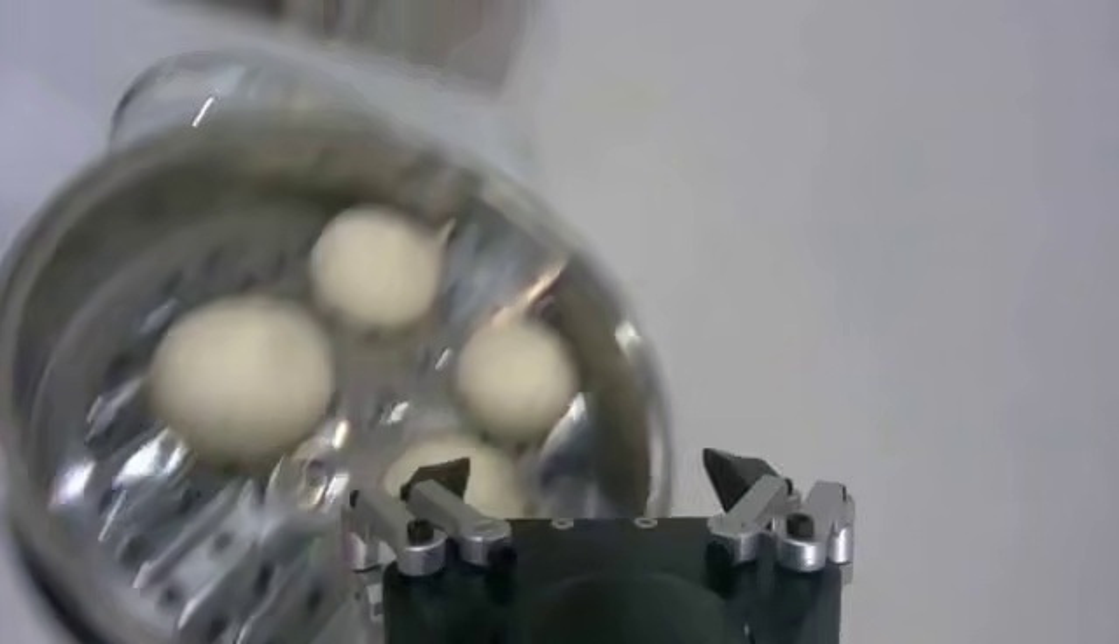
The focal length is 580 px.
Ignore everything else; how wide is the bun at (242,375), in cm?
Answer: 7.8 cm
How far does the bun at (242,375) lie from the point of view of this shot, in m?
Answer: 0.253 m
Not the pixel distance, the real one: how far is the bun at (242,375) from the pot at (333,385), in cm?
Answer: 5.2 cm
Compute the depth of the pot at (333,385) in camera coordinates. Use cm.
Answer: 29.8 cm
